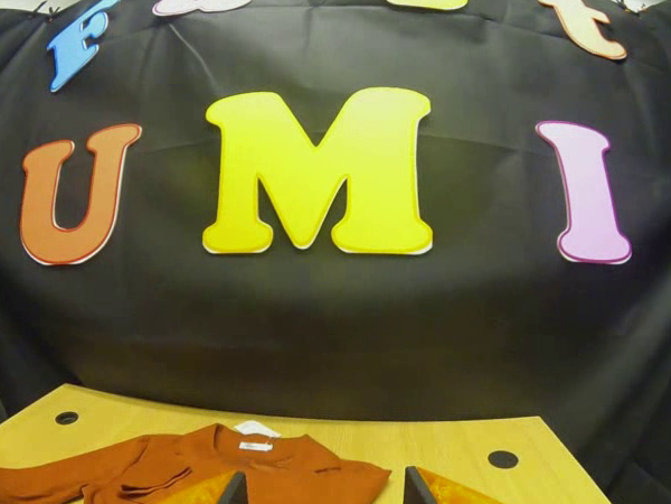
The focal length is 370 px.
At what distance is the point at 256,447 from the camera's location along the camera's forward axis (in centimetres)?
47.8

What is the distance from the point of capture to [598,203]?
0.517 metres

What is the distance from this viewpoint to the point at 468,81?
1.801ft

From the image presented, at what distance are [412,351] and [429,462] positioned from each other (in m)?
0.210

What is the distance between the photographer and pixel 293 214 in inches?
21.24

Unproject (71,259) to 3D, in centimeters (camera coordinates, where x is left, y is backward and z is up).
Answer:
(49.6, -54.2, 1.2)

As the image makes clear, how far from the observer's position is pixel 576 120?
20.95 inches

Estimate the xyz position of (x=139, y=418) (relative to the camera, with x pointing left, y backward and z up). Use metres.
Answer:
(0.378, -0.532, -0.338)

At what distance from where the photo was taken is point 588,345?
0.542m

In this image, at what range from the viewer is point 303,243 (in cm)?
53.8

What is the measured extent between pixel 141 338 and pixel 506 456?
2.235 feet

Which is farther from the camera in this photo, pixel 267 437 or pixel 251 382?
pixel 251 382

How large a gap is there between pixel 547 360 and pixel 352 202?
1.554 feet

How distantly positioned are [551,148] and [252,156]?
51.1cm

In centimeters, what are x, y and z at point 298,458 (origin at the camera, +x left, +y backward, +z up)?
(5.6, -44.5, -34.4)

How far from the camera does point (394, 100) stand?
1.785ft

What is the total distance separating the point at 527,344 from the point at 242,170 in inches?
22.96

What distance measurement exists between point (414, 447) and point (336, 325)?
27.2 cm

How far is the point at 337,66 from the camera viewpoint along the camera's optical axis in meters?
0.555
